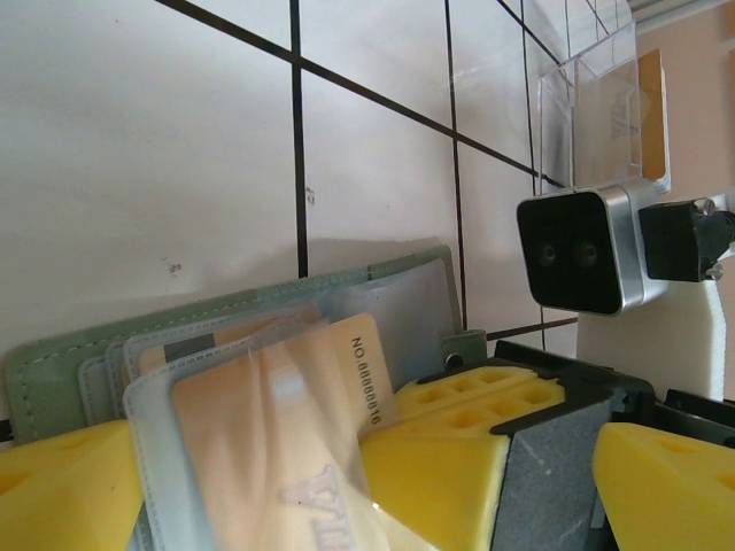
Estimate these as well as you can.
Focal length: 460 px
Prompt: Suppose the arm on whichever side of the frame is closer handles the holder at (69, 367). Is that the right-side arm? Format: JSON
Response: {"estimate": "no"}

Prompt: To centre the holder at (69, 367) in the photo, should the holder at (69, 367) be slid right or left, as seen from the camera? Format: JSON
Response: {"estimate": "right"}

